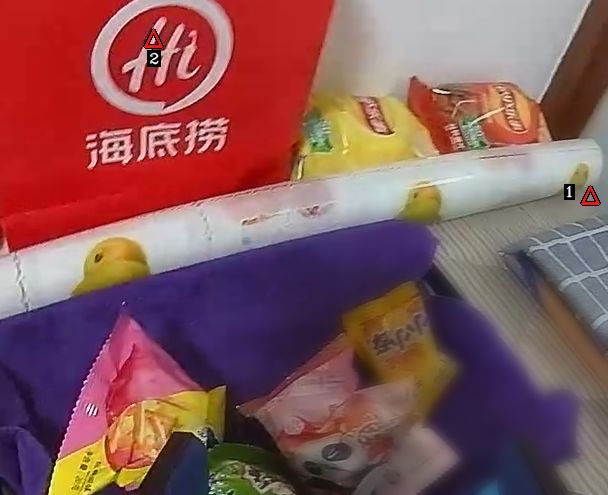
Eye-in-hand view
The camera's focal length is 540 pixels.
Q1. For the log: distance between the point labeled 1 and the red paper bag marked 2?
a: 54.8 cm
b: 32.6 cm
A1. a

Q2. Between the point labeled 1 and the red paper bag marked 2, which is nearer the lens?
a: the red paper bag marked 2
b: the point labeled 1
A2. a

